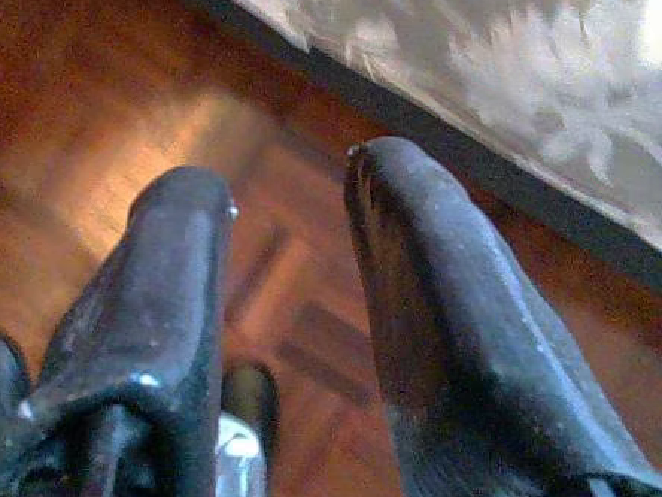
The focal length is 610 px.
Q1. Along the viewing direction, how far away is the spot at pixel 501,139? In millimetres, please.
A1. The depth at the spot at pixel 501,139 is 458 mm.

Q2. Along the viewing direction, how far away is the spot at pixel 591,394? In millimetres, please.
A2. The depth at the spot at pixel 591,394 is 65 mm.

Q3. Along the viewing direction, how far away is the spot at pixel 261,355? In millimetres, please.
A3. The depth at the spot at pixel 261,355 is 677 mm.

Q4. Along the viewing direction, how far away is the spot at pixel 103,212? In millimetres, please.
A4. The depth at the spot at pixel 103,212 is 661 mm.

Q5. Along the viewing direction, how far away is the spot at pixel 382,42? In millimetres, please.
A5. The depth at the spot at pixel 382,42 is 412 mm.

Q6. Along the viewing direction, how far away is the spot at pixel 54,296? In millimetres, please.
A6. The depth at the spot at pixel 54,296 is 652 mm.

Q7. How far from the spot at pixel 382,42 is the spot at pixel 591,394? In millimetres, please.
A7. The distance from the spot at pixel 591,394 to the spot at pixel 382,42 is 381 mm.

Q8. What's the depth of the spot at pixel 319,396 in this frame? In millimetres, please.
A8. The range from the camera to the spot at pixel 319,396 is 683 mm.

